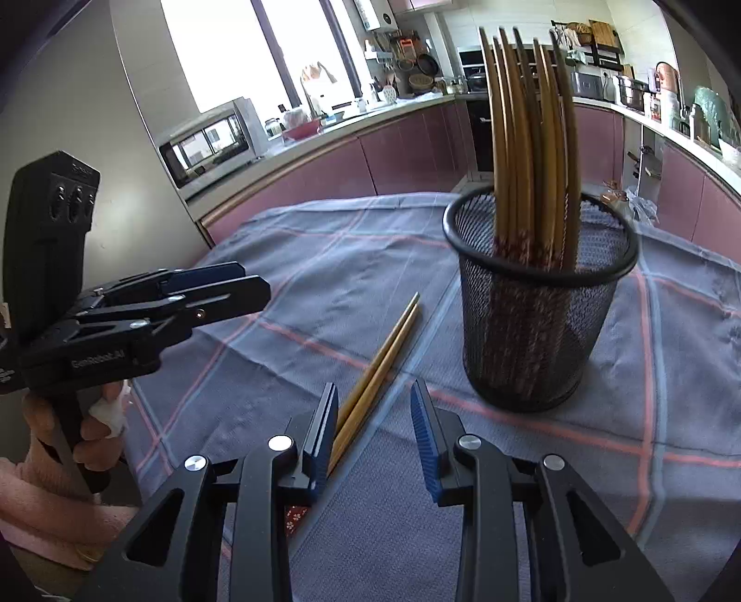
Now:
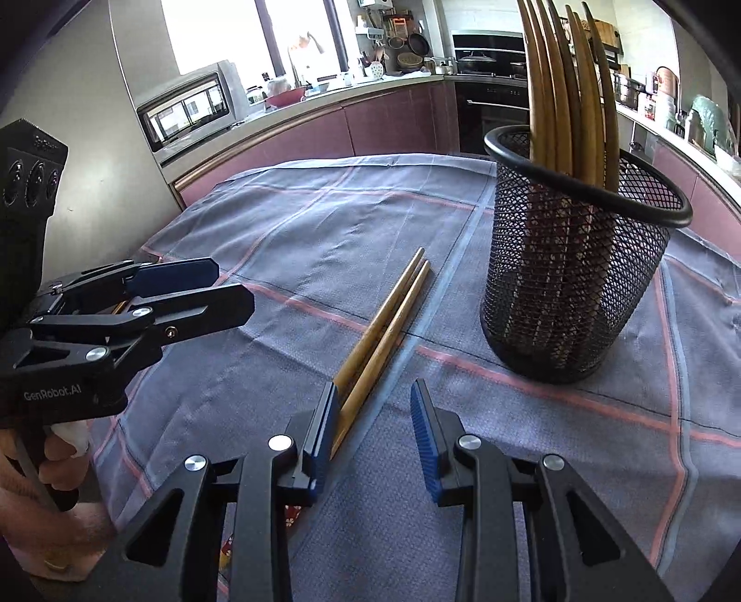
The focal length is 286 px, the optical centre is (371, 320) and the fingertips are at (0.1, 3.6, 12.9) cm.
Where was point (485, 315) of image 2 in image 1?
[465, 354]
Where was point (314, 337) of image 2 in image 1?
[326, 374]
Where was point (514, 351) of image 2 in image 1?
[486, 386]
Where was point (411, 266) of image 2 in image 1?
[408, 310]
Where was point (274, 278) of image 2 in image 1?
[294, 322]
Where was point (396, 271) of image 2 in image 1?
[395, 315]
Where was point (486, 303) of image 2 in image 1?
[465, 345]
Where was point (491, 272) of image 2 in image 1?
[465, 321]
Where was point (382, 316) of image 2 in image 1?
[380, 356]
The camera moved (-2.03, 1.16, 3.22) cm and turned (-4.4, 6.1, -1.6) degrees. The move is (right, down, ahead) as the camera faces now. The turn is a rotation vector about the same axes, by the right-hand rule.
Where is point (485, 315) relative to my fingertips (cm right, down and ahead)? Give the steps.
Same point in image 1: (465, 354)
Lens distortion: small
Without the rotation = (465, 354) rotated by (4.4, -6.1, 1.6) degrees = (431, 333)
Disparity in x = 431 - 485 = -54 px
Pixels from centre = 431 - 371 = 60 px
Depth = (focal length · move right - pixels from centre · move ahead) / disparity = (286 · (-2.03) - 60 · 3.22) / (-54) = (-580.58 - 193.2) / (-54) = -773.78 / (-54) = 14.3 cm
Right of the camera ≈ 6.0 cm
Down from the camera ≈ -0.3 cm
Offset = (right, down, depth) - fingertips = (6.0, -0.3, 14.3) - (0.1, 3.6, 12.9) = (5.9, -3.9, 1.4) cm
If I closed now, would that point be between the fingertips? no
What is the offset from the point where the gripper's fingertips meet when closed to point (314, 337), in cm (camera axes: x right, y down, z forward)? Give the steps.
Same point in image 1: (326, 374)
Lens distortion: small
Without the rotation = (326, 374) rotated by (4.4, -6.1, 1.6) degrees = (294, 351)
Disparity in x = 294 - 314 = -20 px
Pixels from centre = 294 - 371 = -77 px
Depth = (focal length · move right - pixels from centre · move ahead) / disparity = (286 · (-2.03) - (-77) · 3.22) / (-20) = (-580.58 - (-247.94)) / (-20) = -332.64 / (-20) = 16.6 cm
Right of the camera = (x - centre x) · depth / focal length = (314 - 371) · 16.6 / 286 = -3.3 cm
Down from the camera = (y - centre y) · depth / focal length = (337 - 320) · 16.6 / 286 = 1.0 cm
Offset = (right, down, depth) - fingertips = (-3.3, 1.0, 16.6) - (0.1, 3.6, 12.9) = (-3.4, -2.6, 3.7) cm
If I closed now, would that point be between the fingertips? no
